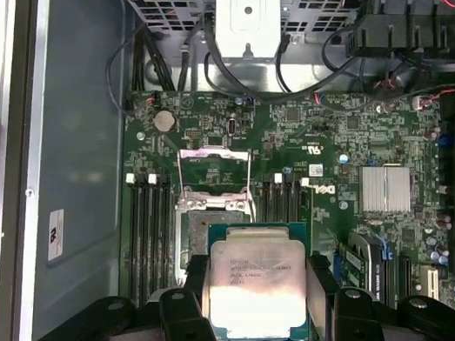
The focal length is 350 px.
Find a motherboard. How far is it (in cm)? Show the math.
Position in the image: (320, 144)
Endpoints: (123, 196), (440, 202)
Size in pixels = √((440 − 123)² + (202 − 196)²) = 317 px
Physical size ≈ 30.0 cm
Distance = focal length × physical size ÷ size in pixels = 350 × 30.0 ÷ 317 = 33.1 cm
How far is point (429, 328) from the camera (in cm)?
9.7
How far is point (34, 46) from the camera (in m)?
0.188
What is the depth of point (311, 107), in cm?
33.3
